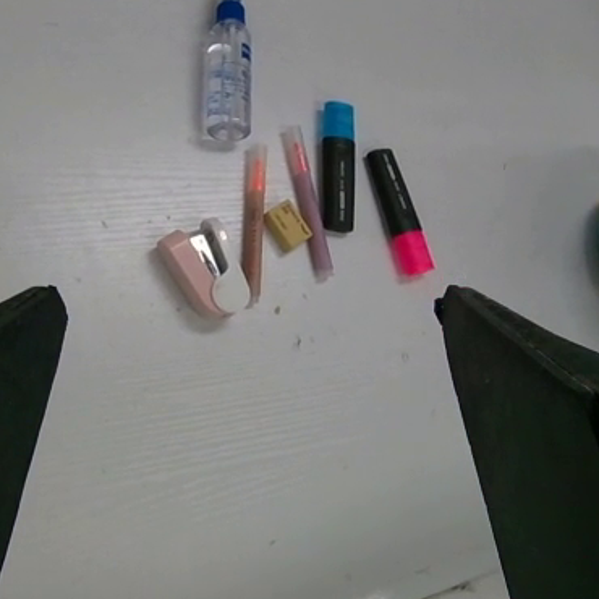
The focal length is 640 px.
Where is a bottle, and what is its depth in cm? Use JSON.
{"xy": [227, 59], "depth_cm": 45.4}
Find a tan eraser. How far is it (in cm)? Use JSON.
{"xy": [288, 229], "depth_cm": 45.2}
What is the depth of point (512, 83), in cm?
61.8
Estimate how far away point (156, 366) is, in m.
0.396
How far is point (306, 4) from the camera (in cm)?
53.7
